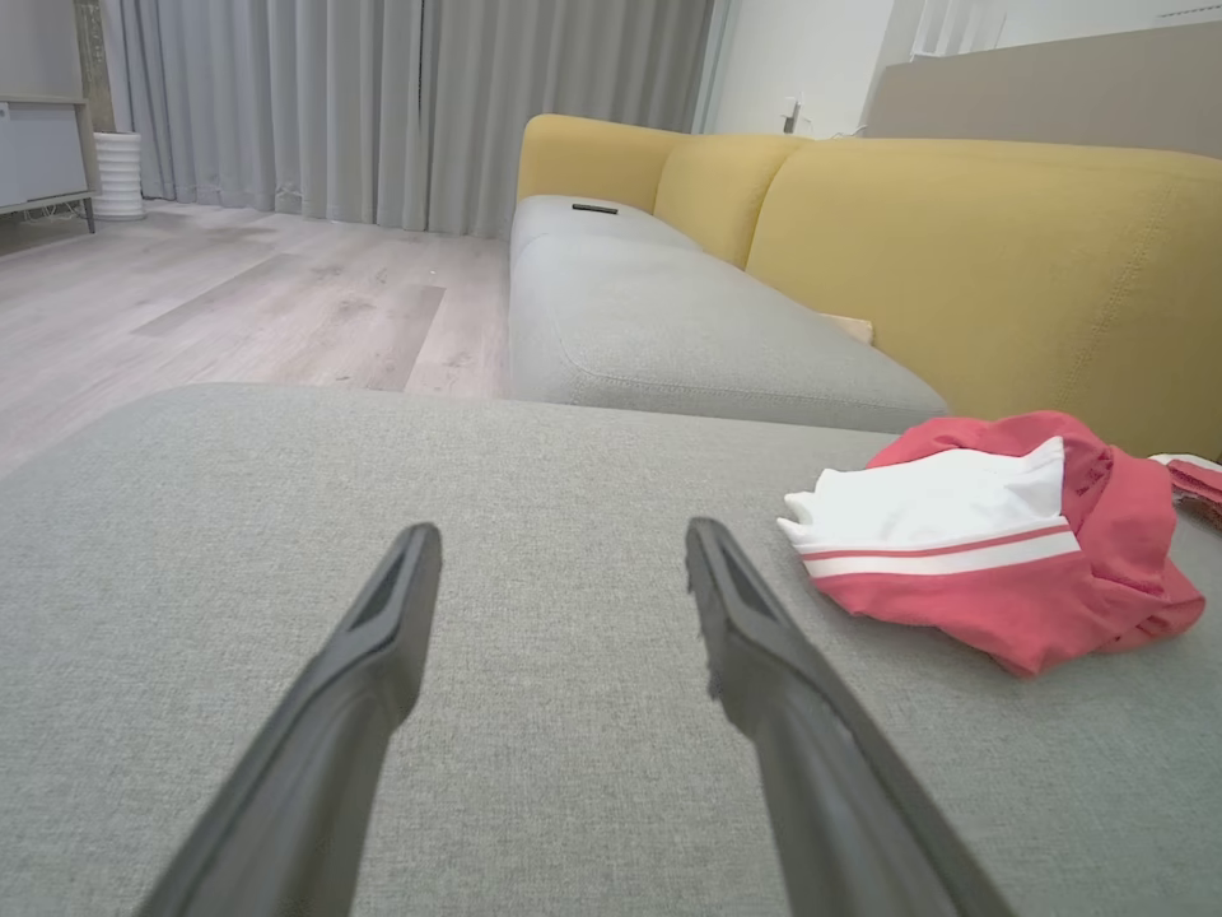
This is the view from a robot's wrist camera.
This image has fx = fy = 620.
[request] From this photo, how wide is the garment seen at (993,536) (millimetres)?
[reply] 176
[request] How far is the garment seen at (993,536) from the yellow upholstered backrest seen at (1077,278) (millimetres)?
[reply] 647
